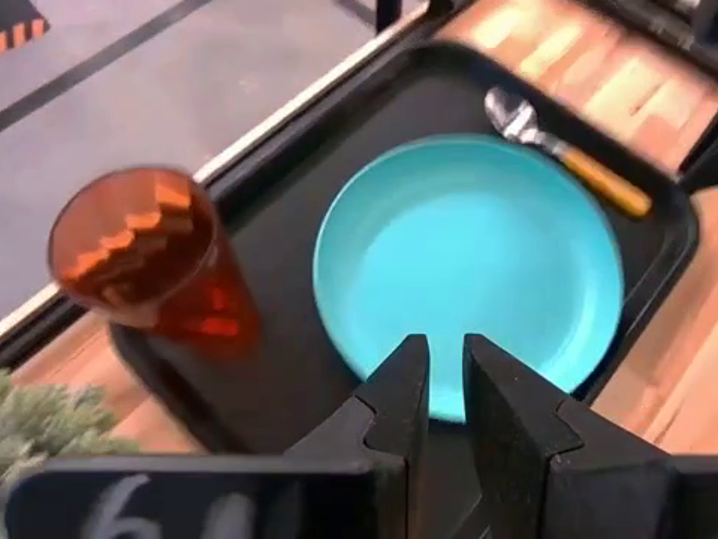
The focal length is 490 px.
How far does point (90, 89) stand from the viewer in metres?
1.72

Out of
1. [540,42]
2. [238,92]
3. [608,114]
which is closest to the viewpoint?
[608,114]

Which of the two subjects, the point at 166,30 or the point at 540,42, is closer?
the point at 540,42

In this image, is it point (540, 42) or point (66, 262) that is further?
point (540, 42)

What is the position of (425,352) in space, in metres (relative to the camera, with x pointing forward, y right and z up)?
(0.094, 0.013, -0.016)

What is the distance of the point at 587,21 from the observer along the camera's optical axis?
56.0cm

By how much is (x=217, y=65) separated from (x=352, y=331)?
1629 mm

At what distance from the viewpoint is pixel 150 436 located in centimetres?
37.9

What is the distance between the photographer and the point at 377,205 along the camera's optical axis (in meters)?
0.45

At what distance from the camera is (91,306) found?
26.7 cm

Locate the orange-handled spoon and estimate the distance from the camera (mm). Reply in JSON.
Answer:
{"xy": [606, 181], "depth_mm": 452}

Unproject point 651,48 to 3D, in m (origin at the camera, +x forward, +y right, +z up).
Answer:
(0.539, 0.345, 0.261)

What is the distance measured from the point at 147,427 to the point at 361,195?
0.26 m

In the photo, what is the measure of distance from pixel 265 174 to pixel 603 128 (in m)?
0.34

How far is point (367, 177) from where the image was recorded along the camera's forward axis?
0.45 m

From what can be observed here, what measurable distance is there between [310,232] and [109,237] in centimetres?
17.8

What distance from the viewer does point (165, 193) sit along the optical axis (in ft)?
0.99

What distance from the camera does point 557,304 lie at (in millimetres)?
398
